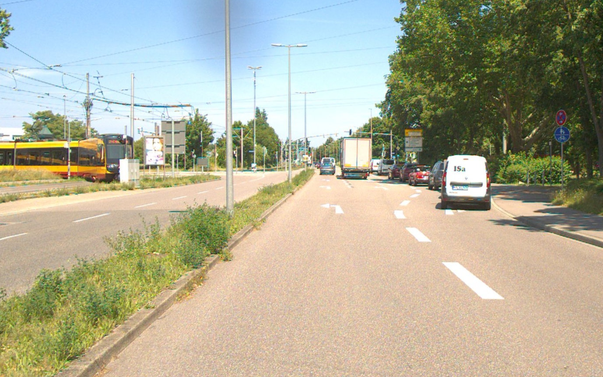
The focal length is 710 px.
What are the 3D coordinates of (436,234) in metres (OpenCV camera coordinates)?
(3.02, 0.99, 15.61)

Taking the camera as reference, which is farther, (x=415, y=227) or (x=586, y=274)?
(x=415, y=227)

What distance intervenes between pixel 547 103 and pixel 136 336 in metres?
35.6

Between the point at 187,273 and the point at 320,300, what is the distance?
2048 mm

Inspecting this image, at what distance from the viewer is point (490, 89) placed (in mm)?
50702

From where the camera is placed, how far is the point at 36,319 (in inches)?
256

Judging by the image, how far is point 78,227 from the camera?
1829 cm

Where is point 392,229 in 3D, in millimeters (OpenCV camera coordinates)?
(2162, 931, 16692)

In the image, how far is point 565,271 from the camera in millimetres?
10262

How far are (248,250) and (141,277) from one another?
4.23 metres

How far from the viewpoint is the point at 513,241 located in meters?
14.5

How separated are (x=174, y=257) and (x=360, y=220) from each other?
9.82 m

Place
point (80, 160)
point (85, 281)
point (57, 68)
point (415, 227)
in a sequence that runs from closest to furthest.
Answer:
1. point (85, 281)
2. point (415, 227)
3. point (57, 68)
4. point (80, 160)

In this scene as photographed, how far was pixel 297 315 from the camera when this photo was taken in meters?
7.33

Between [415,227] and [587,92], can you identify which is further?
[587,92]

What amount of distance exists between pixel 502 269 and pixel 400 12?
42.5m

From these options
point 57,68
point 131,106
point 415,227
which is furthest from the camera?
point 131,106

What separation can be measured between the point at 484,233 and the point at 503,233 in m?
0.45

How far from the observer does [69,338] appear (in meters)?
5.27

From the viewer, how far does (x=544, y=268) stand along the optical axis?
34.4 ft

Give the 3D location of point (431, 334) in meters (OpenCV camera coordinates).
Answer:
(1.20, 1.28, 6.49)

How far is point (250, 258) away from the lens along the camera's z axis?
456 inches

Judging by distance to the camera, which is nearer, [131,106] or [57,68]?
[57,68]
